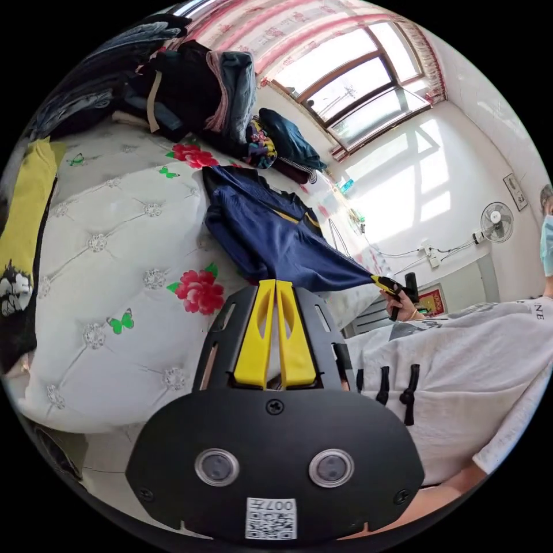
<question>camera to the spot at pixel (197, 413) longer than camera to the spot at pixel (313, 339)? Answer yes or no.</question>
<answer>No</answer>
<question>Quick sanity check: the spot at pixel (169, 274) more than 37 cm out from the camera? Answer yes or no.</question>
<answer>No</answer>
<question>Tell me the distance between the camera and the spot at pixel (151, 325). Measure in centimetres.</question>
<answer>17.6 cm</answer>
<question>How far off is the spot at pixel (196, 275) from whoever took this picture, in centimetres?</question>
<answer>25.7 cm</answer>
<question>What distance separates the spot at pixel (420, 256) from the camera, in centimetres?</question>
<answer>146.1 cm</answer>
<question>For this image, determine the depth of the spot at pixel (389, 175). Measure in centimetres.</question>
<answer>155.1 cm</answer>
